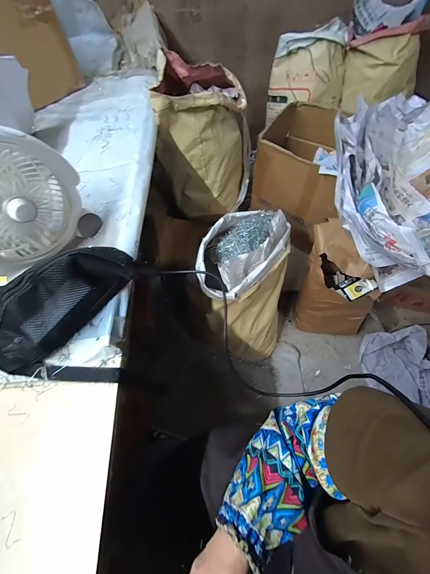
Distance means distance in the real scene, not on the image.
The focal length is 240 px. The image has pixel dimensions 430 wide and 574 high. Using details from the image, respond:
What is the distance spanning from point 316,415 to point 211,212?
93.6 centimetres

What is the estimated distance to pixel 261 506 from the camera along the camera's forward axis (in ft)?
0.948

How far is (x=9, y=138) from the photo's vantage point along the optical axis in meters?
0.384

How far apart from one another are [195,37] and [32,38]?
2.282ft

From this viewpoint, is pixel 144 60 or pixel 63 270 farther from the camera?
pixel 144 60

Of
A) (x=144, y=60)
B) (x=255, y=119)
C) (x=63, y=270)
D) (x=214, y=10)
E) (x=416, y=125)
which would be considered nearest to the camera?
(x=63, y=270)

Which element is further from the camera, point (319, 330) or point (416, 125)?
point (319, 330)

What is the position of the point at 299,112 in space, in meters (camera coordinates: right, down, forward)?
(0.359, -0.744, 1.039)

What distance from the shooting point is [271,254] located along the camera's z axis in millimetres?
726

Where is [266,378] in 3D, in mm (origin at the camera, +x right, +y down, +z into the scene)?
(227, 401, 1072)

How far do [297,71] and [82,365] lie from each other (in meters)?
1.363

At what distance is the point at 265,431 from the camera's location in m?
0.353

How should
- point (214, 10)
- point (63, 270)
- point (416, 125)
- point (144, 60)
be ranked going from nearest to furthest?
point (63, 270) → point (416, 125) → point (144, 60) → point (214, 10)

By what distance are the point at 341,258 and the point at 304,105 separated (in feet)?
2.381

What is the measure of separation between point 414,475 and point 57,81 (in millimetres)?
1208

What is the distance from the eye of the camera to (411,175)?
2.224ft

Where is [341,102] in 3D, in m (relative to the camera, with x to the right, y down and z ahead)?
(0.595, -0.864, 1.143)

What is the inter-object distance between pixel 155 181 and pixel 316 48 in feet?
2.830

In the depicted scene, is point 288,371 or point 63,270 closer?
point 63,270

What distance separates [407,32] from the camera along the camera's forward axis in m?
0.900

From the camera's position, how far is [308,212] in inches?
38.87

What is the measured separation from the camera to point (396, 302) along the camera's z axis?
3.276 feet

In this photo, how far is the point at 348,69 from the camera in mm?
1037
